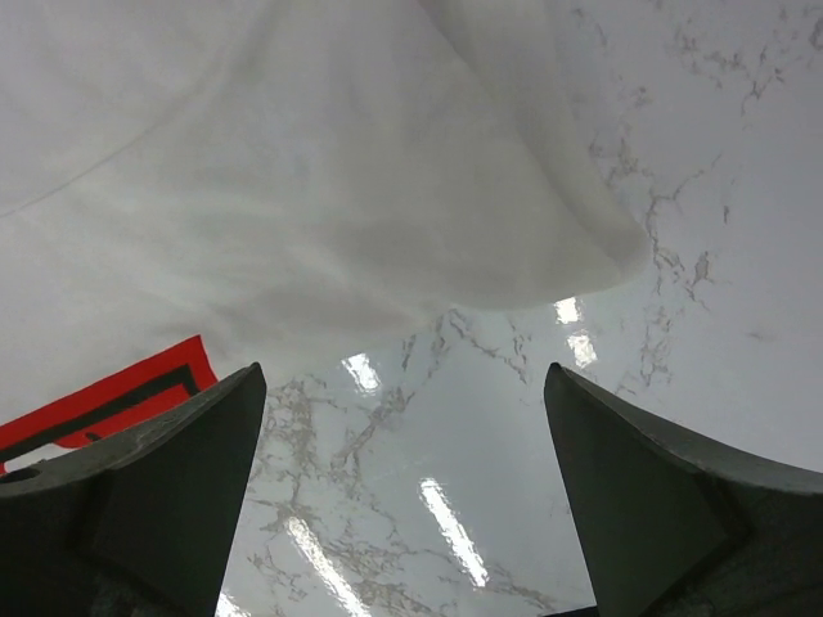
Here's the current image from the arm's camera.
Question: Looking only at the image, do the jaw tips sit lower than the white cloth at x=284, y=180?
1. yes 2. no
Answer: 1.

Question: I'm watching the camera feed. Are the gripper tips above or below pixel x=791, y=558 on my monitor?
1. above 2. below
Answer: 1.

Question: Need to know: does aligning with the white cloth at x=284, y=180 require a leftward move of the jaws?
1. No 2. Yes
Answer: 2.

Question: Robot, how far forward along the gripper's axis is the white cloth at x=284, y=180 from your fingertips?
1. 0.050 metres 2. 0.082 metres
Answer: 2.

